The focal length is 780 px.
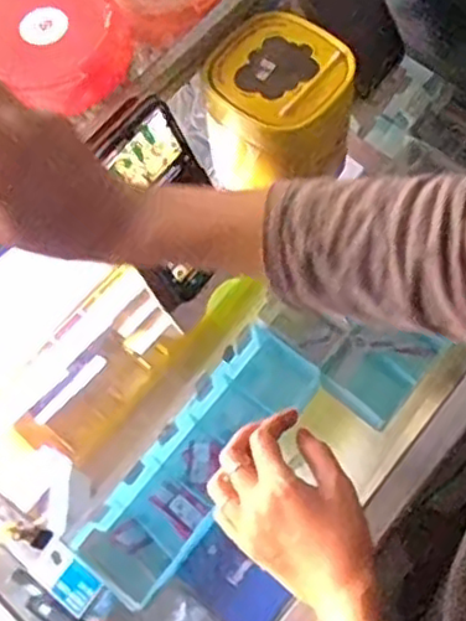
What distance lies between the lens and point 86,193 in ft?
1.47

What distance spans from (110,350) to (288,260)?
1.899 feet

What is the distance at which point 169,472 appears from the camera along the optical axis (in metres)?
0.76

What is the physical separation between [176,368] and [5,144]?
1.940 ft

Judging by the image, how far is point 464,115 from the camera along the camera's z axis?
0.82 m

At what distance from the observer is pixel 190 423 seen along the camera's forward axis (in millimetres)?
746

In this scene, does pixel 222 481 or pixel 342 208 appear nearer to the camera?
pixel 342 208

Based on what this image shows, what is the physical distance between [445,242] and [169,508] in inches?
18.00

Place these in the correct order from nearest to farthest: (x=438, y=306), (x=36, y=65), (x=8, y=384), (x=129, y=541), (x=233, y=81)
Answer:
(x=438, y=306), (x=36, y=65), (x=233, y=81), (x=129, y=541), (x=8, y=384)

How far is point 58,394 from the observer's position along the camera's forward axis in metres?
0.94

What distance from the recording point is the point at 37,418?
3.065 feet

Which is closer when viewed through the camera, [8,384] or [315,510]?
[315,510]

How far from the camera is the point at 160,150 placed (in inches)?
21.44

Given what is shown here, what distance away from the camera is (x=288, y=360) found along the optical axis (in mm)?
798

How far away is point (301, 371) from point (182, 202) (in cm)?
38.2

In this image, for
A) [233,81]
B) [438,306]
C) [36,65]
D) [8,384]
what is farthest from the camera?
[8,384]

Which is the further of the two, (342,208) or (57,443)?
(57,443)

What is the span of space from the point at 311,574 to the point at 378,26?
0.46 metres

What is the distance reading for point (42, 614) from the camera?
71.9 cm

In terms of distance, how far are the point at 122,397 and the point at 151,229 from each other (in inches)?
21.31

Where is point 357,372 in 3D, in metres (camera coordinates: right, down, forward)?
(0.126, 0.062, 0.796)

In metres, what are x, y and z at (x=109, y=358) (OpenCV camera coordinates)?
(-0.150, 0.058, 0.964)

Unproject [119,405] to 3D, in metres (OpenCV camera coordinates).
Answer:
(-0.138, 0.115, 0.967)
